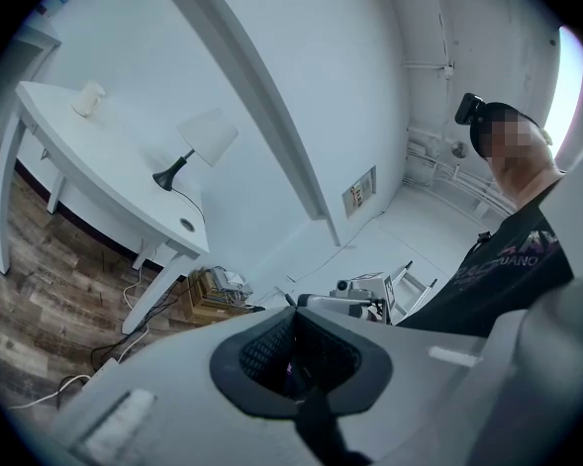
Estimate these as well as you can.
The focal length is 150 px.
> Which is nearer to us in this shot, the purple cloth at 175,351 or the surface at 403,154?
purple cloth not visible
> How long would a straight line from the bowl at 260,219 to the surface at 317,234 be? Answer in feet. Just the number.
no bowl in view
> Looking at this photo, is the surface at 309,114 farther from the camera than the lamp at 204,144?
yep
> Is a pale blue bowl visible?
nope
